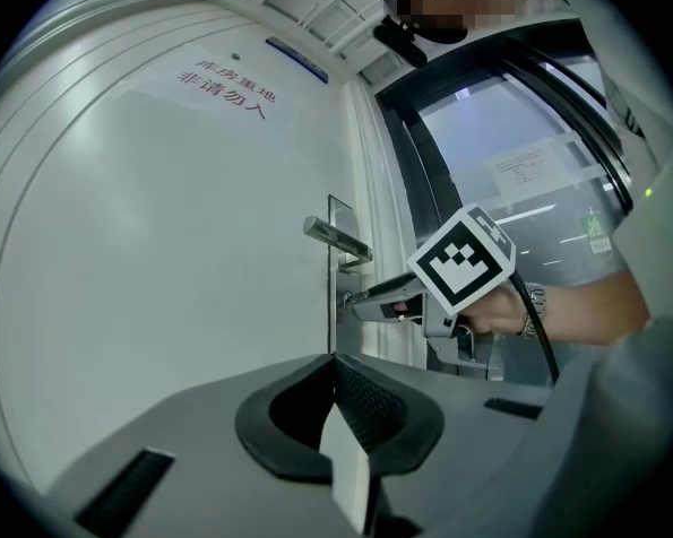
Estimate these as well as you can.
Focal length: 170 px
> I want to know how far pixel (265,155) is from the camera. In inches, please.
9.1
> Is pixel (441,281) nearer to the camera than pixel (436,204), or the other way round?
pixel (441,281)
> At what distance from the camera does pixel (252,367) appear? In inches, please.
6.4
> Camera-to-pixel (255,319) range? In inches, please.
7.1
